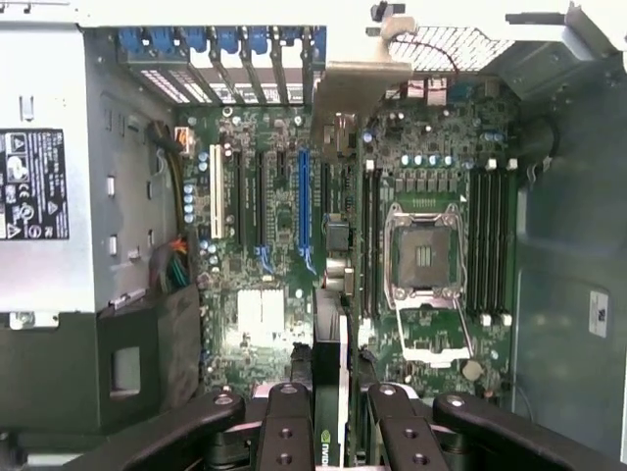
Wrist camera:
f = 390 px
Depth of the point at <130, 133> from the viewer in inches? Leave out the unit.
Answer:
10.9
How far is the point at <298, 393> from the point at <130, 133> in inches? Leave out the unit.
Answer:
9.7
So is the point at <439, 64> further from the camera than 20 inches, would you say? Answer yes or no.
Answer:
No.
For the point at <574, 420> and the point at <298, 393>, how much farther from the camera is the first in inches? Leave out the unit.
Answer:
7.2
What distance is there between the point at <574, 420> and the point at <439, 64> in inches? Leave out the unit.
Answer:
11.5
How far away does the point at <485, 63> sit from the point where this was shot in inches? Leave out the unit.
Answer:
12.1
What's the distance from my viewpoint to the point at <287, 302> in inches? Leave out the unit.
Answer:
14.8
